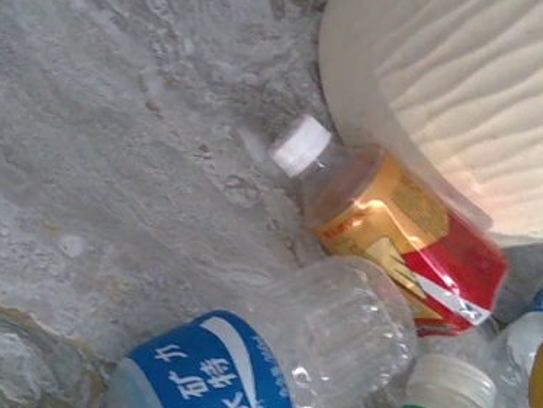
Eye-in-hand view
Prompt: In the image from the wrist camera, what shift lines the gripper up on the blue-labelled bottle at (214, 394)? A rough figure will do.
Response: 1cm to the left, 9cm down

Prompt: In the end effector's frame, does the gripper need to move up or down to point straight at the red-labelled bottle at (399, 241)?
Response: down

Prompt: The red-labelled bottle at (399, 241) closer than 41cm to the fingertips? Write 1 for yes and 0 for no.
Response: 1

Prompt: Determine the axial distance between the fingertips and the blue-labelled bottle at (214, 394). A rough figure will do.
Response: 8cm

